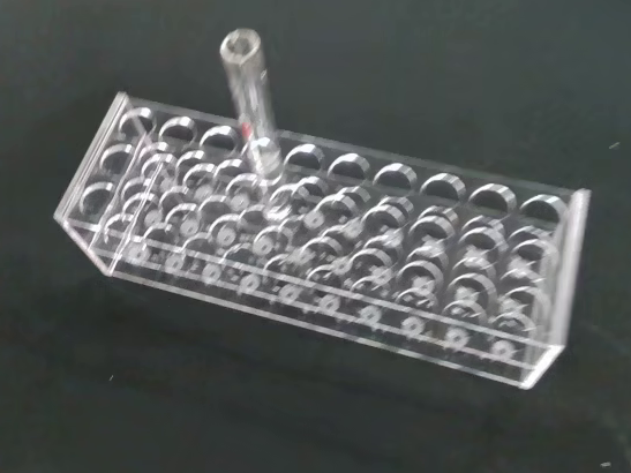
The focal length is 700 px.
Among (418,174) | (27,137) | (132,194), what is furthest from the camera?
(27,137)

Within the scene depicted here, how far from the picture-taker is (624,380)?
0.369m

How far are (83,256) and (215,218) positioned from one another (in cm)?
8.2

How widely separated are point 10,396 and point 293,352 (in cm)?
15.7

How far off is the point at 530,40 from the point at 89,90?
0.299m

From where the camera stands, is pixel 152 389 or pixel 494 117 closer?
pixel 152 389

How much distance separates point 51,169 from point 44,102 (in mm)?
56

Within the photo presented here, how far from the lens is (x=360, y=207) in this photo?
1.311ft

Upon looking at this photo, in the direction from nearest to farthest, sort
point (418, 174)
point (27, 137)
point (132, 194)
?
point (418, 174)
point (132, 194)
point (27, 137)

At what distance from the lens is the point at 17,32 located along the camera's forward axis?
0.511m

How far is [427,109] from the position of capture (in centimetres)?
45.6

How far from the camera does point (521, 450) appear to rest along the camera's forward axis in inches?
14.03

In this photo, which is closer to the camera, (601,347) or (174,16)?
(601,347)

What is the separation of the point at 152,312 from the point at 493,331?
18.9 cm

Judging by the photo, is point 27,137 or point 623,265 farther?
point 27,137

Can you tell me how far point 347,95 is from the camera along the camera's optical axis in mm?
465

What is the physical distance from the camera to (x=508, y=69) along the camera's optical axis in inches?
18.32

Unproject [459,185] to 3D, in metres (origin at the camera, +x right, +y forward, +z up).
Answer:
(0.073, 0.359, 0.026)

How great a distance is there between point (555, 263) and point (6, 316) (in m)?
0.303

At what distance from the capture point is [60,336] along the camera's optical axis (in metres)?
0.401

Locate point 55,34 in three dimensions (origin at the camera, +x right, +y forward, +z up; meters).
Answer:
(-0.187, 0.508, 0.146)

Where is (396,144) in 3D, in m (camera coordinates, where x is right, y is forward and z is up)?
(0.051, 0.445, 0.058)

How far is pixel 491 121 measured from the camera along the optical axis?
0.448 m
